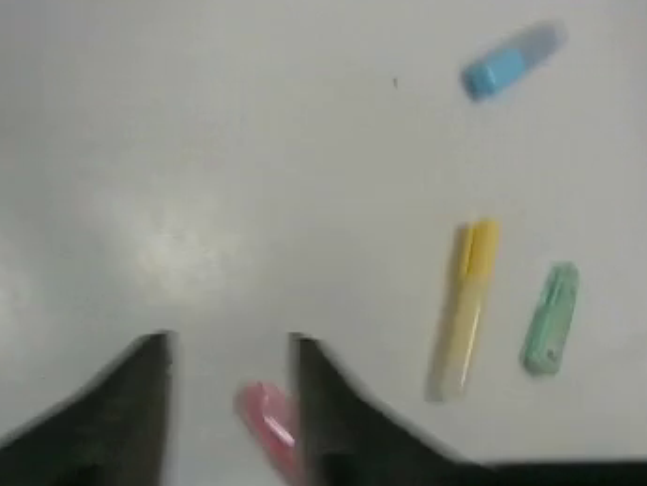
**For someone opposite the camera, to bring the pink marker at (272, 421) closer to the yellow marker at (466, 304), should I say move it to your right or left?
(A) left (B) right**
A

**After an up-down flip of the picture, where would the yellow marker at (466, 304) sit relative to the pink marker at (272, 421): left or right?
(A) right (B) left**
A

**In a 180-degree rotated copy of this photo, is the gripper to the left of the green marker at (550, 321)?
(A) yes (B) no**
B

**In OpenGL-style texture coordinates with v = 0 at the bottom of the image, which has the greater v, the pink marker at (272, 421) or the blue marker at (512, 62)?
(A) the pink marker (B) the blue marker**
B

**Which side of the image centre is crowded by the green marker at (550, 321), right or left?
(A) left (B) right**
B

